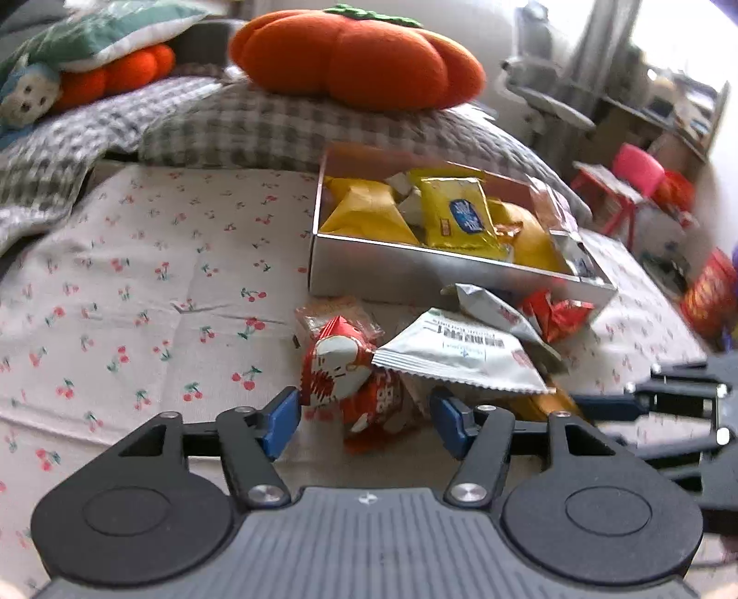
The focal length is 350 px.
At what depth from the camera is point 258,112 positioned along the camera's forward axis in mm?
329

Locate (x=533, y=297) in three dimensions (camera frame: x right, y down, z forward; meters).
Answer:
(0.111, -0.010, 0.208)

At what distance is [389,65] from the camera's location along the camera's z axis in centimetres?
30.1

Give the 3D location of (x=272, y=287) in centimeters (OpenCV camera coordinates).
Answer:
(-6.3, -1.8, 22.7)

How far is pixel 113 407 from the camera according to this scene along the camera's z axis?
0.14 metres

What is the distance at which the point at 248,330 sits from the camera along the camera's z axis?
0.650ft

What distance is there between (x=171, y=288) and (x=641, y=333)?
1.438ft

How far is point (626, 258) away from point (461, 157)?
31.0 centimetres

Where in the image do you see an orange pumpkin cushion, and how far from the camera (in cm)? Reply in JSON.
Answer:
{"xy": [354, 60], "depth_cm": 29.6}

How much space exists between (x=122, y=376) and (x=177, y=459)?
0.418 feet

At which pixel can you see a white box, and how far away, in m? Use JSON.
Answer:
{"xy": [415, 273], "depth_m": 0.215}

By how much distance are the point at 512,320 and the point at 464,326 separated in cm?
3.0

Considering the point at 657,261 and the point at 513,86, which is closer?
the point at 657,261

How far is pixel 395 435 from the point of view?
165mm

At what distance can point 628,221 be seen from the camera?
1.23 metres

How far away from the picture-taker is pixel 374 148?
33.8 centimetres

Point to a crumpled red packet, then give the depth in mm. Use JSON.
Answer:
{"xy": [553, 313], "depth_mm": 206}

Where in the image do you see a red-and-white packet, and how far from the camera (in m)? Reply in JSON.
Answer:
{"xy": [340, 369], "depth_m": 0.146}

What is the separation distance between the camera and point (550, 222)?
27.8 centimetres

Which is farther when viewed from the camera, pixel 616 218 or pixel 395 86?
pixel 616 218

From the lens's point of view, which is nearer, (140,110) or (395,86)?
(395,86)
